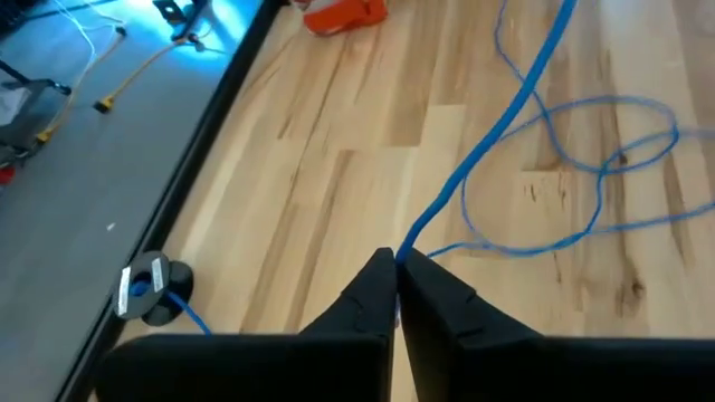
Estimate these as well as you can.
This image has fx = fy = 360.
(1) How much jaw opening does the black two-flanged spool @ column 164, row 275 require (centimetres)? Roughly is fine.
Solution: Something like 7 centimetres.
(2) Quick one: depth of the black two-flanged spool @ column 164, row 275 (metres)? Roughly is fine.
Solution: About 0.35 metres.
